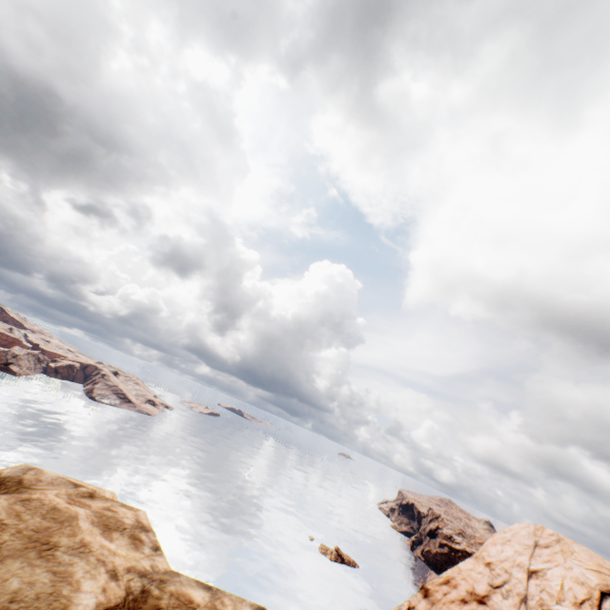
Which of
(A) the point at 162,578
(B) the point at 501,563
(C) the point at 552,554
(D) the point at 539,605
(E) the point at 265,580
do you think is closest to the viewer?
(A) the point at 162,578

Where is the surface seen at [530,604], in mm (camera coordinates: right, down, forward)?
(29077, 38668, 39344)

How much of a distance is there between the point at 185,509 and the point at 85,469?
23.8 meters

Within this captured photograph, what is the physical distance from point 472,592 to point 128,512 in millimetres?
65301

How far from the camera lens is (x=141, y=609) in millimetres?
2463

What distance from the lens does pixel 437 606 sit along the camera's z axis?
48156mm

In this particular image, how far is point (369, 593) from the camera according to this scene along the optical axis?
65.6 m

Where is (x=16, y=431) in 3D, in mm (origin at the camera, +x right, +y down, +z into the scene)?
(-68122, 29838, 72062)

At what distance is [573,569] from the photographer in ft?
117

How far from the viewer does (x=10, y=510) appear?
10.0 feet

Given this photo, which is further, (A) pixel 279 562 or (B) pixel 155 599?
(A) pixel 279 562

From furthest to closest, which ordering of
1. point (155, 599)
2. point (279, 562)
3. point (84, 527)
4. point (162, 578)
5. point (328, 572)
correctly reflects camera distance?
point (328, 572)
point (279, 562)
point (84, 527)
point (162, 578)
point (155, 599)

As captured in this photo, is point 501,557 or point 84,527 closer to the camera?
point 84,527

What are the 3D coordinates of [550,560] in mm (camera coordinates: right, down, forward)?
(33872, 35319, 42094)

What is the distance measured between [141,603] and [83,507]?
1.55 m

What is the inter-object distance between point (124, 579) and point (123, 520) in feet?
3.08

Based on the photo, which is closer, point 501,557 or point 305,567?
point 501,557

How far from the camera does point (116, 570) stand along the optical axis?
275 cm

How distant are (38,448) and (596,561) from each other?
9988cm

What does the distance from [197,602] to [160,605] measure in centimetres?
33

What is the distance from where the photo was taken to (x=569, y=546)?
1649 inches

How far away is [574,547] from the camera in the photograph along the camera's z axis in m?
41.2

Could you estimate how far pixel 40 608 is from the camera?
2207 millimetres
